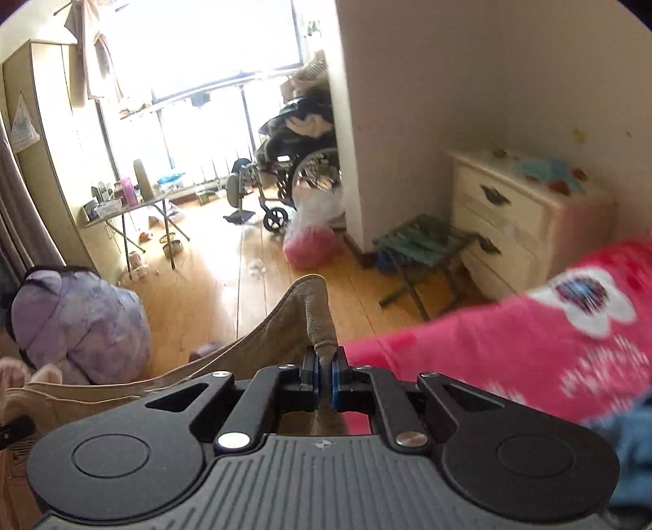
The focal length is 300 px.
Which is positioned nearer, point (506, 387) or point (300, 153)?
point (506, 387)

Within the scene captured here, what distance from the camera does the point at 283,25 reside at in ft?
6.399

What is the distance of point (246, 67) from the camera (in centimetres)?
213.2

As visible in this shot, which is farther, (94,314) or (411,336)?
(94,314)

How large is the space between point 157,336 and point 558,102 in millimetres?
1935

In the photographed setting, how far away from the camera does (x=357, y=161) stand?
44.61 inches

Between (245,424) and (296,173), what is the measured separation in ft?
5.093

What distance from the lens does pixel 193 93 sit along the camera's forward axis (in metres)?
2.140

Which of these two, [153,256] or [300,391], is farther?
[153,256]

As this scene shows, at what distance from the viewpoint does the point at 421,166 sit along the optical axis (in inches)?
45.22

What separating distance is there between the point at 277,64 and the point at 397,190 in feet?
6.246

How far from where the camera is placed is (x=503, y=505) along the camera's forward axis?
0.034m

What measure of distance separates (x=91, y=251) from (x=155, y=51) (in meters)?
1.929

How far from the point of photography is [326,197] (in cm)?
140.4

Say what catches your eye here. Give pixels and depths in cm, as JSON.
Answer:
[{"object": "pink blanket", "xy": [509, 347], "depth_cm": 36.7}]

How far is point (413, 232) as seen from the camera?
1.043m

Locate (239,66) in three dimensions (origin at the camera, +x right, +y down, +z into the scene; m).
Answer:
(-0.732, -1.842, 2.109)

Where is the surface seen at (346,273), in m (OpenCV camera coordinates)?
(0.102, -0.022, 1.383)
